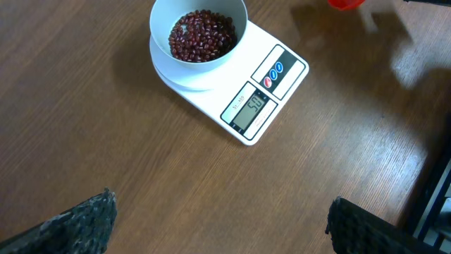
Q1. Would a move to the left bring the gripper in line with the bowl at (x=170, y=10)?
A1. Yes

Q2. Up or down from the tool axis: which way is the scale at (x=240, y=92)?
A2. Down

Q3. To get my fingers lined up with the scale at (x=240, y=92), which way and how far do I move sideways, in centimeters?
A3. 2.1 centimeters right

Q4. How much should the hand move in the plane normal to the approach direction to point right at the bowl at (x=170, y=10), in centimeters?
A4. 7.5 centimeters left, then 7.9 centimeters up

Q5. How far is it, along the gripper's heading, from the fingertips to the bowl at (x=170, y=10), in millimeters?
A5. ~273 millimeters

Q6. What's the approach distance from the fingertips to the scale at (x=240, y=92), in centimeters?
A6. ~24.3 centimeters

